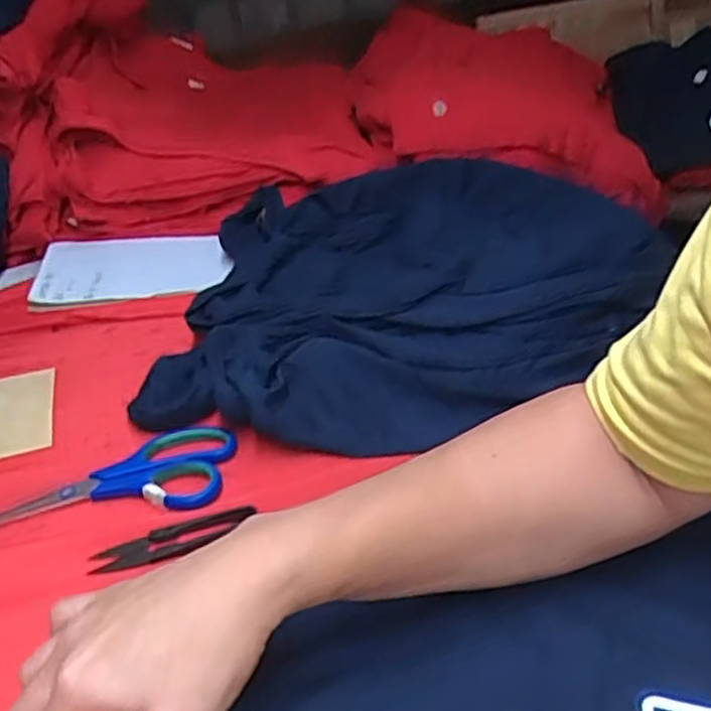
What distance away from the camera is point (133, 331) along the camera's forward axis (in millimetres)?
664

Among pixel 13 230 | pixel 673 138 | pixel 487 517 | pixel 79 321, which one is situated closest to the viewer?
pixel 487 517

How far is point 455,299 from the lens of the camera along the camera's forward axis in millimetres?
572

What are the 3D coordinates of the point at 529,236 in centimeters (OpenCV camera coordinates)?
(14.8, -10.2, 64.1)

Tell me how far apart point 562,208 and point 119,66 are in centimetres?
67.6

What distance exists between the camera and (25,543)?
0.460 m

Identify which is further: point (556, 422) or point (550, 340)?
point (550, 340)

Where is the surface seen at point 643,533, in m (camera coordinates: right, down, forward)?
(0.143, 0.088, 0.372)

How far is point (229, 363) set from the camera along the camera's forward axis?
20.68 inches

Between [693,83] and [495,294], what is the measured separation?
74.5cm

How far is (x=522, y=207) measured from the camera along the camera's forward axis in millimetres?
699

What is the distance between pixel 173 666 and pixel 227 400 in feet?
0.803

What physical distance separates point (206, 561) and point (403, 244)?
1.372 ft

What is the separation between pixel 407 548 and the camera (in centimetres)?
33.4

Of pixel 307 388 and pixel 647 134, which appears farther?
pixel 647 134

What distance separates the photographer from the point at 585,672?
1.157 feet

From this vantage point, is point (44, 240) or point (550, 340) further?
point (44, 240)

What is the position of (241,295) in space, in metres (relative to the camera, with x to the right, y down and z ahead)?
(-0.092, -0.048, 0.601)

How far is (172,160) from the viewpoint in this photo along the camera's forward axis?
2.637ft

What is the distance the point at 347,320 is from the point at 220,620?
0.300m

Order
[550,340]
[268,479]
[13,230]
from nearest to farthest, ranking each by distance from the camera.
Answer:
[268,479] < [550,340] < [13,230]

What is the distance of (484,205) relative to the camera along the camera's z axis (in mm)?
703

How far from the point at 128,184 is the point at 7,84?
14.5cm
